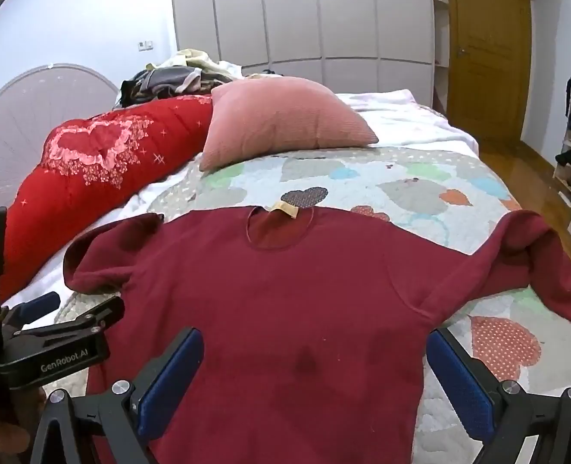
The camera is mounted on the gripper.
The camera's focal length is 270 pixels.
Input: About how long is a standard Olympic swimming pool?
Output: 50 metres
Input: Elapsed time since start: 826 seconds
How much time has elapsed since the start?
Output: 826 seconds
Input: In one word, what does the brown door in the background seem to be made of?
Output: Wood
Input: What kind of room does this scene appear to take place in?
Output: It appears to be a bedroom.
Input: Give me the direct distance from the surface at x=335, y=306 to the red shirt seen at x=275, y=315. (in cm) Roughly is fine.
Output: 6 centimetres
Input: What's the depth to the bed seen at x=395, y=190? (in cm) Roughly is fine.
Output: 42 centimetres
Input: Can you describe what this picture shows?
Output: A dark red long-sleeved top is spread out on a bed with a patterned cover, with pillows behind it and black and blue gripper parts in the foreground.
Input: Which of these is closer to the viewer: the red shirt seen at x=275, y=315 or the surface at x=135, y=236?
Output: The red shirt seen at x=275, y=315
